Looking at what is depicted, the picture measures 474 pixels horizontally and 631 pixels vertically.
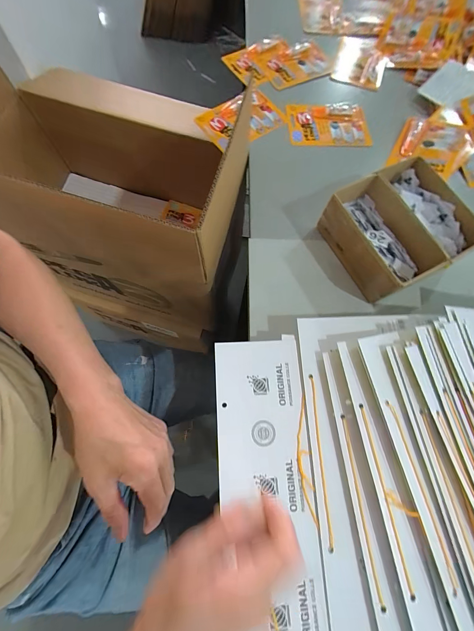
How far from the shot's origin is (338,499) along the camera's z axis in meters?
0.300

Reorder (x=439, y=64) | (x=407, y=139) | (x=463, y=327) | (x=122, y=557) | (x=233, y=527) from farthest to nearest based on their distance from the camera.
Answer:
(x=439, y=64) → (x=407, y=139) → (x=122, y=557) → (x=463, y=327) → (x=233, y=527)

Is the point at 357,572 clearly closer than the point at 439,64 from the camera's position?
Yes

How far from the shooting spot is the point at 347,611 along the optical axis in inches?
10.55

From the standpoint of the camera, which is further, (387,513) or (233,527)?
(387,513)

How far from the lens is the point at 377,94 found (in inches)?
21.83

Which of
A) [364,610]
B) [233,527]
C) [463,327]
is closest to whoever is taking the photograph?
[233,527]

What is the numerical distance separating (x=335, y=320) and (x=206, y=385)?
298mm

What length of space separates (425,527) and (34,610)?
0.477 m

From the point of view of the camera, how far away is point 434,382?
31.4cm

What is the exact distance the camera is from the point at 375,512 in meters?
0.290

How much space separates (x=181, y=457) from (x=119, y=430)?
2.822 ft

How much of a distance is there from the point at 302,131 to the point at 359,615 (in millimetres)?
686

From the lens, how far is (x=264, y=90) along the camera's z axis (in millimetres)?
534

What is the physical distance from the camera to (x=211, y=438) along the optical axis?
3.382 ft

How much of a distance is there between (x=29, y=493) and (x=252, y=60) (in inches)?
30.71

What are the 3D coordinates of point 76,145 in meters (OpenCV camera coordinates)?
(-0.369, -0.391, 0.623)

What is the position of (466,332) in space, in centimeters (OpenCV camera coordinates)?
(28.5, 2.2, 33.7)

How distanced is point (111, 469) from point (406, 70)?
84.8 cm

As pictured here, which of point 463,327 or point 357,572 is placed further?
point 463,327

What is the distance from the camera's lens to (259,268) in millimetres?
426

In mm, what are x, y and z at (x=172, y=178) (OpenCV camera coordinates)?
(-151, -320, 633)

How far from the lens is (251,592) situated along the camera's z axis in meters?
0.168
